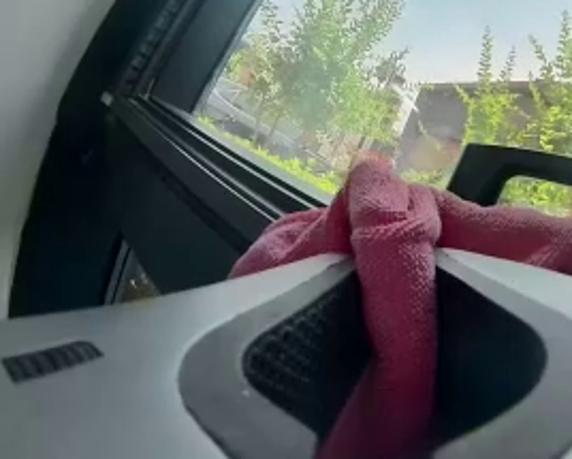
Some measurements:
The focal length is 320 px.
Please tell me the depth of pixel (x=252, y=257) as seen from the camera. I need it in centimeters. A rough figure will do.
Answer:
I'd say 14 centimeters.
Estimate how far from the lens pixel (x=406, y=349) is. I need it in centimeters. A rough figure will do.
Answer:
9 centimeters.
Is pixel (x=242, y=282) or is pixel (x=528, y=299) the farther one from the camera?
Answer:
It's pixel (x=242, y=282).
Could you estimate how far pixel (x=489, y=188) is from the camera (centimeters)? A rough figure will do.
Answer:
I'd estimate 14 centimeters.
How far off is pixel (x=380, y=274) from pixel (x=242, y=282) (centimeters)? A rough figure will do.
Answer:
I'd say 4 centimeters.
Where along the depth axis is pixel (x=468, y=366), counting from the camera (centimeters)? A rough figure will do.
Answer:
Estimated at 9 centimeters.
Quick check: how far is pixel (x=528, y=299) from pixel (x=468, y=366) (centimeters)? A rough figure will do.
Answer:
approx 3 centimeters
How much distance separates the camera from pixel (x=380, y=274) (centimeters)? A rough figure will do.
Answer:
9 centimeters, roughly.
